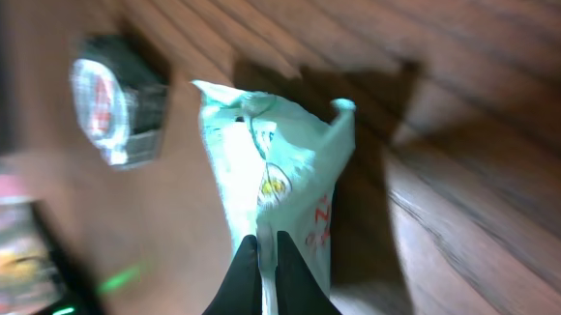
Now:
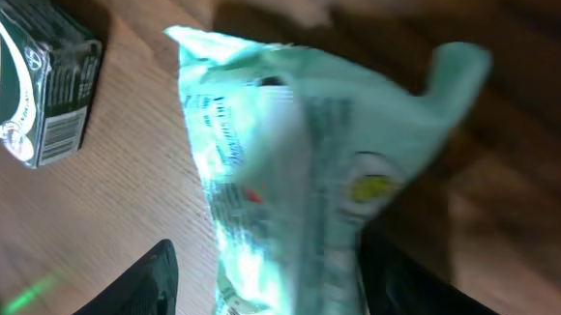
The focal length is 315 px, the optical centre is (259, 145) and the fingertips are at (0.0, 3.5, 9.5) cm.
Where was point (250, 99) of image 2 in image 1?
[230, 130]
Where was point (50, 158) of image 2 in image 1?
[137, 163]
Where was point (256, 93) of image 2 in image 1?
[232, 126]
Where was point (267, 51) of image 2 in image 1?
[244, 99]
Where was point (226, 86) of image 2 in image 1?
[222, 121]
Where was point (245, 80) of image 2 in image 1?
[231, 117]
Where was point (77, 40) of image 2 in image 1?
[153, 86]
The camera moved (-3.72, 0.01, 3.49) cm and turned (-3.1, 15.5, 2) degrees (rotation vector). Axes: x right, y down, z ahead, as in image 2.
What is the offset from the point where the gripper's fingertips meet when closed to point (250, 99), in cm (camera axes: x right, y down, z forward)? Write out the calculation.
Match in image 1: (230, 130)
Lens distortion: small
Without the rotation = (230, 130) rotated by (3.1, -15.5, -2) degrees = (138, 114)
Parallax in x = 138 - 250 = -112 px
Pixels from centre = 138 - 259 = -121 px
Depth = (focal length × move right - pixels from centre × move ahead) / parallax = (315 × (-3.72) - (-121) × 3.49) / (-112) = (-1171.8 - (-422.29)) / (-112) = -749.51 / (-112) = 6.7 cm
Right of the camera = (x - centre x) × depth / focal length = (250 - 259) × 6.7 / 315 = -0.2 cm
Down from the camera = (y - centre y) × depth / focal length = (99 - 145) × 6.7 / 315 = -1.0 cm
Offset = (right, down, depth) - fingertips = (-0.2, -1.0, 6.7) - (0.0, 3.5, 9.5) = (-0.2, -4.5, -2.8) cm
Is that point where the fingertips would close? no
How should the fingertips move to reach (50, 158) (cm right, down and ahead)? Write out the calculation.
Match in image 1: (137, 163)
Lens distortion: small, but the point shifts too little to triangulate reliably
Depth ≈ 14.0 cm
Right of the camera = (x - centre x) × depth / focal length = (50 - 259) × 14.0 / 315 = -9.3 cm
Down from the camera = (y - centre y) × depth / focal length = (158 - 145) × 14.0 / 315 = 0.6 cm
Offset = (right, down, depth) - fingertips = (-9.3, 0.6, 14.0) - (0.0, 3.5, 9.5) = (-9.3, -2.9, 4.5) cm
Is that point where the fingertips would close? no
